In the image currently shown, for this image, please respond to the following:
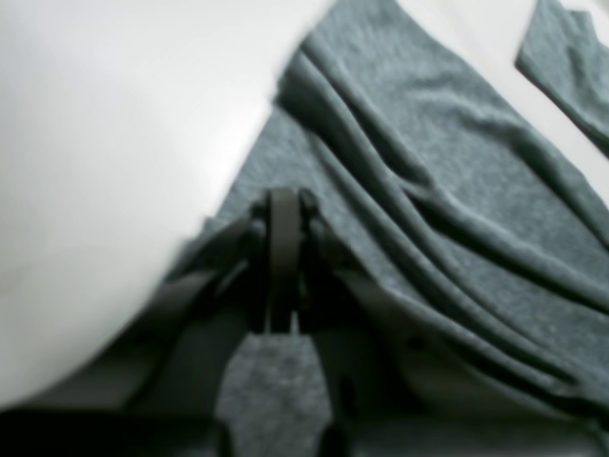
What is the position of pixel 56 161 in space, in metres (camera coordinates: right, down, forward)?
(-0.115, -0.031, 0.150)

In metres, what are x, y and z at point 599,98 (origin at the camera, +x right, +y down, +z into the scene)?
(0.244, -0.108, 0.305)

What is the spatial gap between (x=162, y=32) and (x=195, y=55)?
0.82 inches

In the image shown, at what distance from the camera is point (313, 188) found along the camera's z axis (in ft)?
0.63

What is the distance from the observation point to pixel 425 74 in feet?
0.78

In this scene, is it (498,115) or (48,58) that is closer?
(48,58)

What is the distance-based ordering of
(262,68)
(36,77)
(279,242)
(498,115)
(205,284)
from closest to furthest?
1. (205,284)
2. (279,242)
3. (36,77)
4. (262,68)
5. (498,115)

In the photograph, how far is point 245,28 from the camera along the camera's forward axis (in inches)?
7.90

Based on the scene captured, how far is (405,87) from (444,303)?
0.14 m

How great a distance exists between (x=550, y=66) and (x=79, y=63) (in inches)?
13.46

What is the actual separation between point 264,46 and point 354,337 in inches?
7.28

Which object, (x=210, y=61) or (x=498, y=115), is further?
(x=498, y=115)

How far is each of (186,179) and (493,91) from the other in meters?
0.22

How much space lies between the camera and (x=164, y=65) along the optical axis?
178 mm

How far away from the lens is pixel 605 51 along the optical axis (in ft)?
1.07

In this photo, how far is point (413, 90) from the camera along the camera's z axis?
23.2cm

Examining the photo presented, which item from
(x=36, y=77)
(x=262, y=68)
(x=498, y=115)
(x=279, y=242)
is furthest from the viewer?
(x=498, y=115)

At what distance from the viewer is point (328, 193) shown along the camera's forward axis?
7.69 inches

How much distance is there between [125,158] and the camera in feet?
0.53

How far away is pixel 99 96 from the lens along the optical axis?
6.41 inches

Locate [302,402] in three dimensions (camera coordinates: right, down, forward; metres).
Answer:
(-0.002, 0.085, 0.169)

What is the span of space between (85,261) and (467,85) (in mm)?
259

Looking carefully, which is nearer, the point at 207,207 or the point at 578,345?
the point at 207,207
